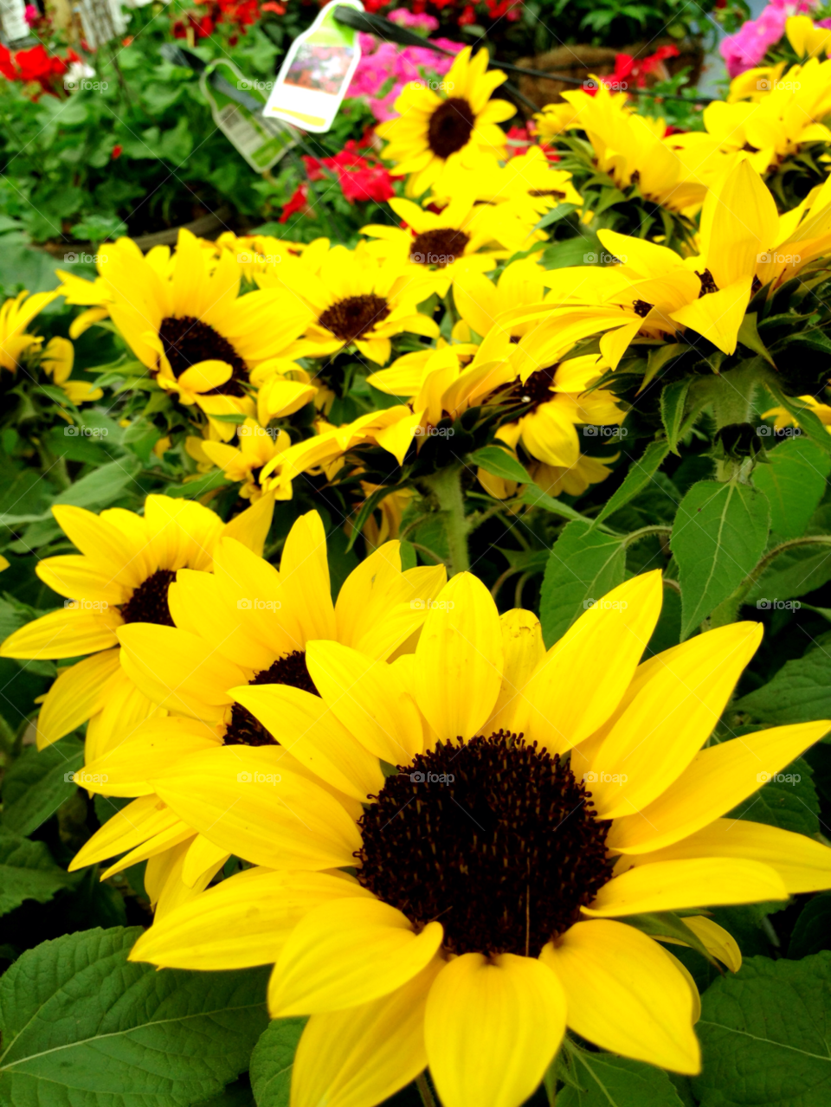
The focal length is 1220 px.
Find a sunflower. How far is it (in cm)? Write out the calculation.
Pixel: (258, 654)
Edge pixels: (72, 867), (384, 544)
Span in pixels = sqrt((384 - 72)^2 + (867 - 544)^2) = 449 px
Real span ≈ 14.4 cm
Depth = focal length * real span / span in pixels = 1220 * 14.4 / 449 = 39.1 cm
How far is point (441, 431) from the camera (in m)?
0.437
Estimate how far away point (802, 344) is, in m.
0.350
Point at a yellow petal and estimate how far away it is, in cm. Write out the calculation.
Pixel: (238, 919)
Edge pixels: (132, 959), (355, 881)
Span in pixels = sqrt((355 - 132)^2 + (959 - 881)^2) = 236 px
Real span ≈ 5.6 cm
Depth = focal length * real span / span in pixels = 1220 * 5.6 / 236 = 28.9 cm
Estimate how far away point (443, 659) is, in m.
0.340
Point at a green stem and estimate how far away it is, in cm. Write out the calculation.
Pixel: (453, 515)
Edge pixels: (445, 468), (461, 571)
Span in pixels = sqrt((461 - 445)^2 + (571 - 468)^2) = 104 px
Real span ≈ 4.0 cm
Depth = focal length * real span / span in pixels = 1220 * 4.0 / 104 = 46.9 cm
